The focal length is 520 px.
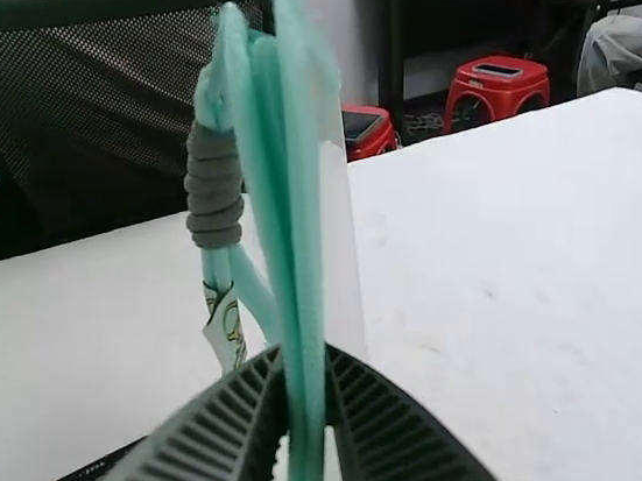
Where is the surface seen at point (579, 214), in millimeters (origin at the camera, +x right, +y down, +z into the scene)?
(224, -22, 454)

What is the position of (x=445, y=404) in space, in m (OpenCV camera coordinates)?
(0.071, 0.094, 0.299)

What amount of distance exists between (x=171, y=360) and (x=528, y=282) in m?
0.257

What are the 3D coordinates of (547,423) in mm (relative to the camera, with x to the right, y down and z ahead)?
(123, 99, 283)

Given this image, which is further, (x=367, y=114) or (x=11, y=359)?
(x=367, y=114)

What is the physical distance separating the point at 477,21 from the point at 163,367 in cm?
232.2

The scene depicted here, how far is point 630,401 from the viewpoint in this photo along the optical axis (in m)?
0.290

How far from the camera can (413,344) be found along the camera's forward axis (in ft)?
1.117

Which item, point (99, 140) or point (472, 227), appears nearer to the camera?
point (472, 227)

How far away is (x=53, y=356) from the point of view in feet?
1.164

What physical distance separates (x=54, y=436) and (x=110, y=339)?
77 mm

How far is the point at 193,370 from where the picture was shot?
33.3 cm

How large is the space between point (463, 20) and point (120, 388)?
230.4 cm

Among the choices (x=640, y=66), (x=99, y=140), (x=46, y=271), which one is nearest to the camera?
(x=46, y=271)

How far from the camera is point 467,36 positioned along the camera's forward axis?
7.554 feet

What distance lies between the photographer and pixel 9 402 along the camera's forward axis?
0.324m

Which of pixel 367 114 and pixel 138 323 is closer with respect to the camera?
pixel 138 323

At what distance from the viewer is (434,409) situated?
11.67 inches

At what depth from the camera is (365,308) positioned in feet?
1.226

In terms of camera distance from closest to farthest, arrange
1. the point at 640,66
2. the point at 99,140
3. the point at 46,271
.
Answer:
1. the point at 46,271
2. the point at 99,140
3. the point at 640,66

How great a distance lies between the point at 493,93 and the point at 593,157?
1.203 meters

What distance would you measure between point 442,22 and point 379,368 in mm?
2206

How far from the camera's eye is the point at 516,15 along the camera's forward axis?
2285 millimetres
